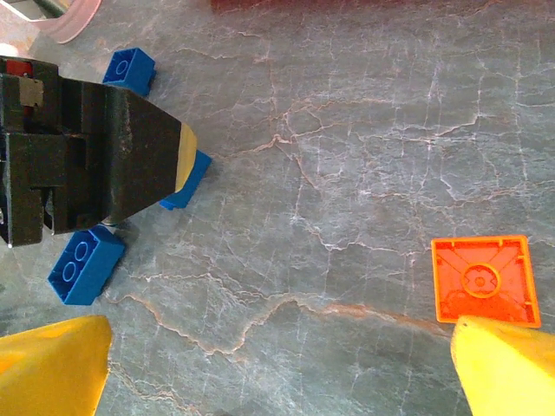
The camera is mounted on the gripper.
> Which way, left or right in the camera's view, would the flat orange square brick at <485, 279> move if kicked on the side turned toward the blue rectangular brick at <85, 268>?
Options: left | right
right
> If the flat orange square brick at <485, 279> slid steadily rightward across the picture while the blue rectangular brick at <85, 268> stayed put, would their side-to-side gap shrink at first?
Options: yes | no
no
